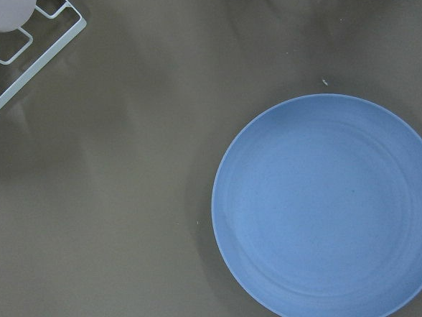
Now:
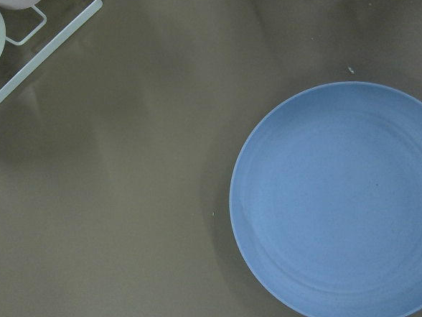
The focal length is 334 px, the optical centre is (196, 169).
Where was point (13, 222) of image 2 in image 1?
[3, 236]
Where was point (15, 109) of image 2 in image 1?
[4, 126]
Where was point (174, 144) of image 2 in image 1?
[159, 156]
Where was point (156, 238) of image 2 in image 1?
[142, 248]
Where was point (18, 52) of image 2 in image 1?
[6, 70]
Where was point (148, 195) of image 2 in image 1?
[135, 206]
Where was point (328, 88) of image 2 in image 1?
[303, 100]
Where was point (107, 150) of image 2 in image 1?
[93, 163]
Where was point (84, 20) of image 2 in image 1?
[69, 39]
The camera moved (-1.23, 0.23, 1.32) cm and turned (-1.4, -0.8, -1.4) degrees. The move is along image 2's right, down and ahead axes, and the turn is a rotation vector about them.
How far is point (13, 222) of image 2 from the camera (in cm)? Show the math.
Same point in image 1: (3, 236)
Lens distortion: small
With the camera's turn undone = (3, 236) rotated by (1.4, 0.8, 1.4) degrees = (9, 222)
Disparity in x = 9 - 13 = -4 px, too small to triangulate
Depth ≈ 36.6 cm
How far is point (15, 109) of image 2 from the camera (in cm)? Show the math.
Same point in image 1: (4, 126)
Lens distortion: small
With the camera's turn undone = (4, 126) rotated by (1.4, 0.8, 1.4) degrees = (11, 113)
Disparity in x = 11 - 15 = -4 px, too small to triangulate
Depth ≈ 37.3 cm
